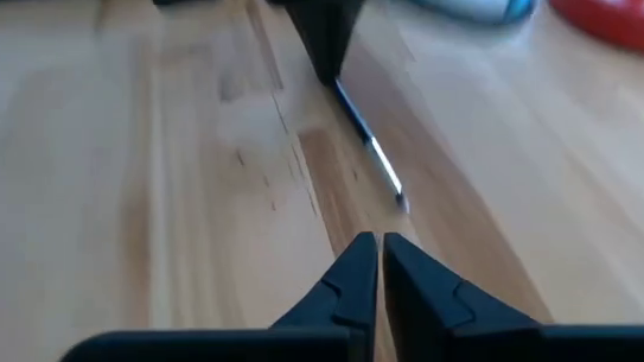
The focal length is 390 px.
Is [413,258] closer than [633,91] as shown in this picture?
Yes

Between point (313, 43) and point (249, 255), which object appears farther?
point (313, 43)

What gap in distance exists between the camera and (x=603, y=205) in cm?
20.0

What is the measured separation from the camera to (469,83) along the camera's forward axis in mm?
261

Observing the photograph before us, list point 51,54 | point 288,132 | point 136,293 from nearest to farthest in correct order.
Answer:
point 136,293, point 288,132, point 51,54

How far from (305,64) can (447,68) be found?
0.103 meters

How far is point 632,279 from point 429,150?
120 millimetres

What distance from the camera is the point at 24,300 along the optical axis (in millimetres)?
185

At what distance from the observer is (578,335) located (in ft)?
0.112

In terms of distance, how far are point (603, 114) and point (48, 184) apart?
0.341m

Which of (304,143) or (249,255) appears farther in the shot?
(304,143)

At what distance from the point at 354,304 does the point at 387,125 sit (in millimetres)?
189

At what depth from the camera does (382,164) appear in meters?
0.223

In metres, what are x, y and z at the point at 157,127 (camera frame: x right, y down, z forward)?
(-0.103, -0.033, 0.247)

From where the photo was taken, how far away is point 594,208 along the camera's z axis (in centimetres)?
19.9

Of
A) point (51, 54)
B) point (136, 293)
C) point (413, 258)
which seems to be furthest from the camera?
point (51, 54)

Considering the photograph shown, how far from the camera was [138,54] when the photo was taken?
0.962ft

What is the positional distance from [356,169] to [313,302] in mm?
160

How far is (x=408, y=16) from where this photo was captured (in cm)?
31.3

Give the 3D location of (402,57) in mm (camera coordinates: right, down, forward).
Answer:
(60, -91, 281)

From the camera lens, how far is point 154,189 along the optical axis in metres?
0.219

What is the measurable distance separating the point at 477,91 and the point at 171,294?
0.222 meters

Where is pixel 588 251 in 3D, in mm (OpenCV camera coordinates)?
(135, 35, 185)
